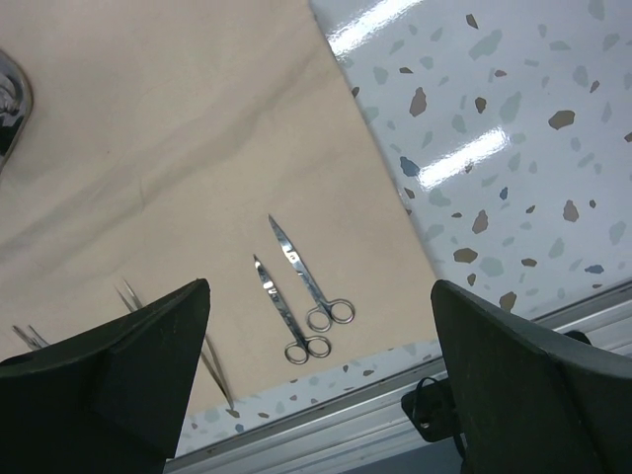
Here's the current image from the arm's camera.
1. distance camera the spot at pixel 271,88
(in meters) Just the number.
0.323
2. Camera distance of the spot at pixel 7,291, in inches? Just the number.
17.4
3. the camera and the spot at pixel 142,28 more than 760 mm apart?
Nope.
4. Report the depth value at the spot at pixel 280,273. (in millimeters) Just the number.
390
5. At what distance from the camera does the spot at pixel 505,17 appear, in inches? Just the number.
11.2
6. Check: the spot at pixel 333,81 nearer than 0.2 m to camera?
Nope.
